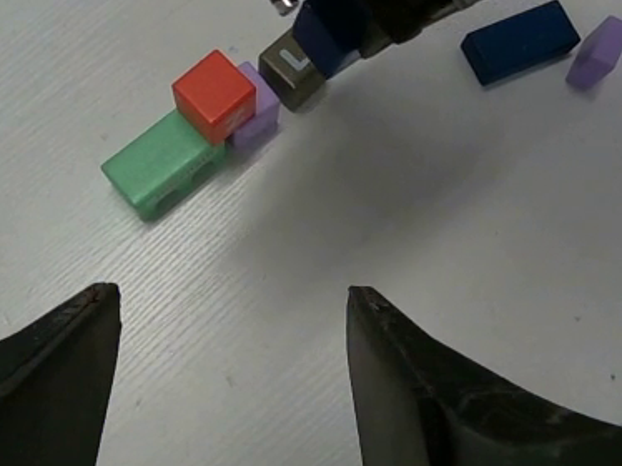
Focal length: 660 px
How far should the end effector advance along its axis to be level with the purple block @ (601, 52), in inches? Roughly 8.5 inches ahead of the tips.
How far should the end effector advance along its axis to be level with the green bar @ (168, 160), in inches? Roughly 6.2 inches ahead of the tips.
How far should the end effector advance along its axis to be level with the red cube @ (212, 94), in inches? Roughly 6.5 inches ahead of the tips.
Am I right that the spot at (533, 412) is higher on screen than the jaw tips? No.
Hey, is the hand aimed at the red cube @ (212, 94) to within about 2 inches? no
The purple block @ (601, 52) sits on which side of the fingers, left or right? Easy: right.
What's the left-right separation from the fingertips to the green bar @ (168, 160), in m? That's 0.039 meters left.
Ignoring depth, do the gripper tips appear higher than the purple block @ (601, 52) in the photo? No.
